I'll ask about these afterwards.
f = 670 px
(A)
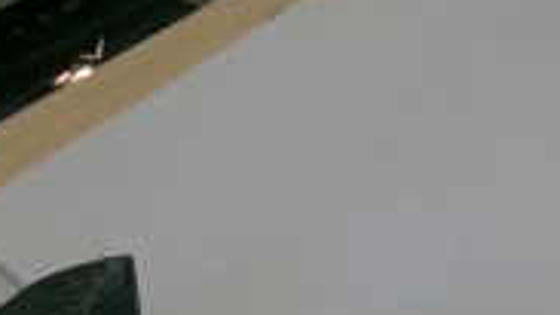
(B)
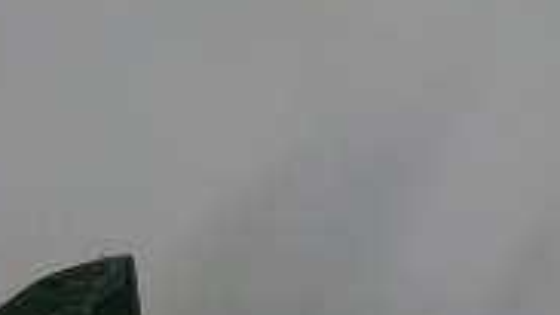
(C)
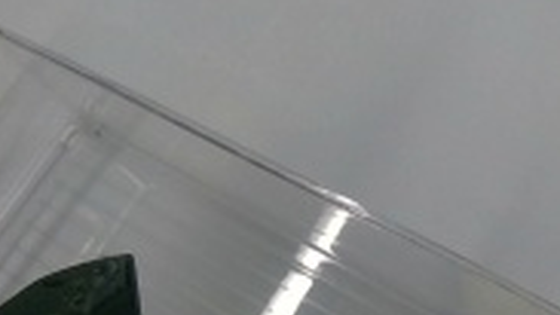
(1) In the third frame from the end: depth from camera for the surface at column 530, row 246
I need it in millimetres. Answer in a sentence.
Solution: By my estimate, the surface at column 530, row 246 is 299 mm from the camera.
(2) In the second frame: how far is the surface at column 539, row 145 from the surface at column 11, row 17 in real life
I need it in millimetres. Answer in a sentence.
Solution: A string stretched from the surface at column 11, row 17 to the surface at column 539, row 145 would measure 254 mm.
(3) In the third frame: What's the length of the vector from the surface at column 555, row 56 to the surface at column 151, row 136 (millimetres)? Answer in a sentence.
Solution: Between the surface at column 555, row 56 and the surface at column 151, row 136, the distance is 176 mm.
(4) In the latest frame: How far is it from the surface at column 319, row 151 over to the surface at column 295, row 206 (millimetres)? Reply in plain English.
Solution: Straight-line distance, the surface at column 319, row 151 to the surface at column 295, row 206: 26 mm.
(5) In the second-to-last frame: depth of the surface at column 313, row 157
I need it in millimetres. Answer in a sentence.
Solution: By my estimate, the surface at column 313, row 157 is 262 mm from the camera.
